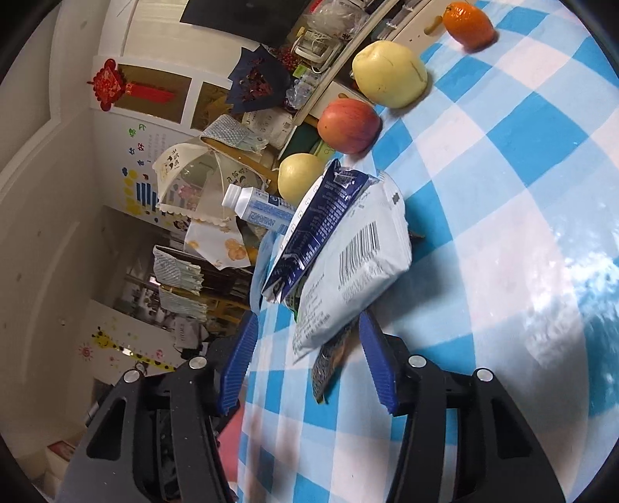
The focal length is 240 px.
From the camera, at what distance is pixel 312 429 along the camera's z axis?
0.174 meters

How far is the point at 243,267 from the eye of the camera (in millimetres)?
1525

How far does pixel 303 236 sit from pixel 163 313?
4.439 metres

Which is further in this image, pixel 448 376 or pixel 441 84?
pixel 441 84

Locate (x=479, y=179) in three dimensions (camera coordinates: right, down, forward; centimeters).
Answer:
(10.5, -4.8, 11.6)

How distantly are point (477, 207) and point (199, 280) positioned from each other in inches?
59.91

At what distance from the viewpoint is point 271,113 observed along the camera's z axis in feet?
4.150

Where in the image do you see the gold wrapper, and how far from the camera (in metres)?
(329, 360), 0.171 metres

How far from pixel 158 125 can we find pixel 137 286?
3360mm

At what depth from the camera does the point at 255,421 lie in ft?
0.944

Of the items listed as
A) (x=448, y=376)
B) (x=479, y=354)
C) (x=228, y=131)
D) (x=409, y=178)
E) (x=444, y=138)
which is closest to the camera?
(x=448, y=376)

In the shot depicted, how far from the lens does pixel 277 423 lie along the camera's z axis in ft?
0.753

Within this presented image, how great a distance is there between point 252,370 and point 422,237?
0.353m

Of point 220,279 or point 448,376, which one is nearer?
point 448,376

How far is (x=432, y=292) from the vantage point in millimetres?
129

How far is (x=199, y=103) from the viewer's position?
1.304 metres

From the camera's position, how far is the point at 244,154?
48.84 inches

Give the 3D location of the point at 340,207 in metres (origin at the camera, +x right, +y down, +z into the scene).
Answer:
(0.022, -0.037, 0.177)
